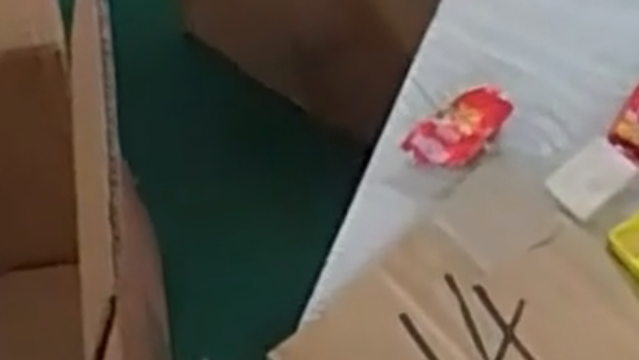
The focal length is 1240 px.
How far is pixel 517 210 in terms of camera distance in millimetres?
361

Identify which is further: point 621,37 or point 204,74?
point 204,74

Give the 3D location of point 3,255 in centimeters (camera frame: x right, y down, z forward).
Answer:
(-27.5, 6.6, 108.6)

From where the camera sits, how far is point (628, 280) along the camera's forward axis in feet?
1.15

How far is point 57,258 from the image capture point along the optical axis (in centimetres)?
110.9

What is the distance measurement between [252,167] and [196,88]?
12.7 centimetres

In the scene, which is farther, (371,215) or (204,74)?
(204,74)

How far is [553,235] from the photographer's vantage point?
0.35m

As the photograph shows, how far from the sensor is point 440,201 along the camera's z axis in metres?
0.37

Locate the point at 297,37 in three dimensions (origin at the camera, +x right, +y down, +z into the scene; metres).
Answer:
(-0.019, -0.121, 1.057)

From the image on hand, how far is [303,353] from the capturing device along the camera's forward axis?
343 millimetres

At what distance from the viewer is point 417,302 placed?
346 millimetres

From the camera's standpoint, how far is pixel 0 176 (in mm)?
995

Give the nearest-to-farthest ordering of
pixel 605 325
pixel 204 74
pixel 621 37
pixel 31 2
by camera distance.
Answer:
pixel 605 325
pixel 621 37
pixel 31 2
pixel 204 74

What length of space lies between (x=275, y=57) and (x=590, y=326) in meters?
0.79

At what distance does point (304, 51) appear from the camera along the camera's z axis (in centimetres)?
106.2

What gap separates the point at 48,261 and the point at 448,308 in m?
0.81

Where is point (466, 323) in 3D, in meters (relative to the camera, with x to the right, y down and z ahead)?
(0.041, 0.040, 0.343)

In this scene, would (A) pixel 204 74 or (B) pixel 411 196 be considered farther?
(A) pixel 204 74

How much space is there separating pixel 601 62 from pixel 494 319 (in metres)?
0.10

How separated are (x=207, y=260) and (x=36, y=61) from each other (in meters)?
0.51

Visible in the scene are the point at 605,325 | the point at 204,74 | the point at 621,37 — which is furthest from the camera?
the point at 204,74

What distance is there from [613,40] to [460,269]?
4.02 inches
